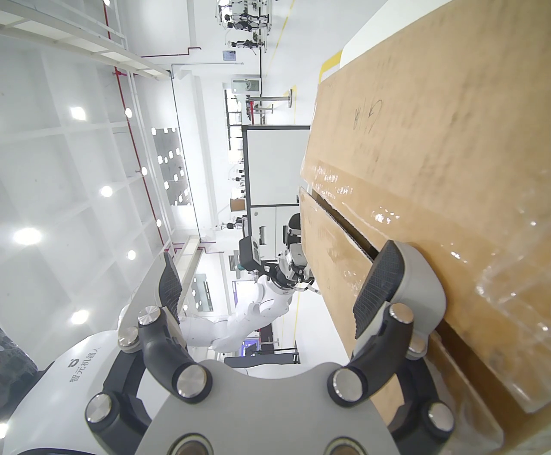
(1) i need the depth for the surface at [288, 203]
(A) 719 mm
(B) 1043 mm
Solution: B
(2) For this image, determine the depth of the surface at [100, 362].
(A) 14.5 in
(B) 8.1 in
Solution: A
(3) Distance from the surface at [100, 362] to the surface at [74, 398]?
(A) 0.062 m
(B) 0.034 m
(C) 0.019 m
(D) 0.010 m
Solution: A
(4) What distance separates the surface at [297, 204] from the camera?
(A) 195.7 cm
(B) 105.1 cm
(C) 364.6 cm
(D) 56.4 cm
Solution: B
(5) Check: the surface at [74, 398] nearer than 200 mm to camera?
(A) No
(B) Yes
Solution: A
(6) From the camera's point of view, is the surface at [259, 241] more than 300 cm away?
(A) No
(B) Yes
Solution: A
